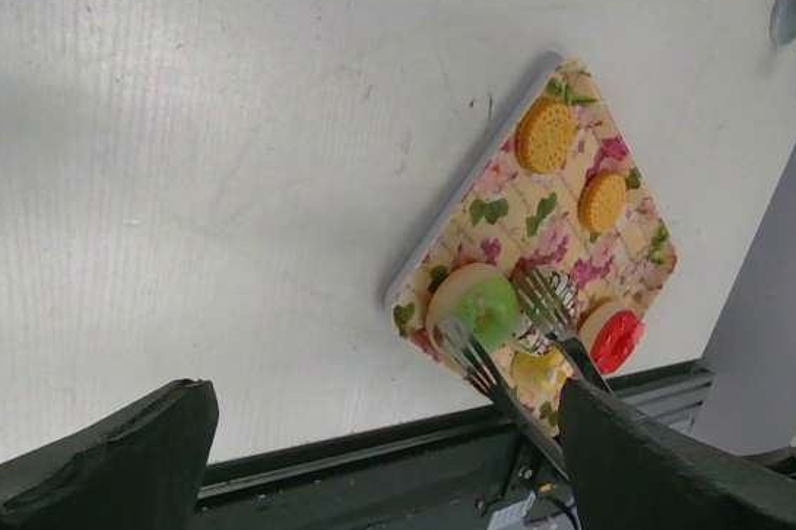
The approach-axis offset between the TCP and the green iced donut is 0.194 m.
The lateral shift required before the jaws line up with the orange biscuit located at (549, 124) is 0.105 m to the right.
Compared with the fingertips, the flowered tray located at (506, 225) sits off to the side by 0.082 m to the right.
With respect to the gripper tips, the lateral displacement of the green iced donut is 0.058 m to the right.
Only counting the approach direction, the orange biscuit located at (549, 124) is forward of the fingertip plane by 0.280 m.
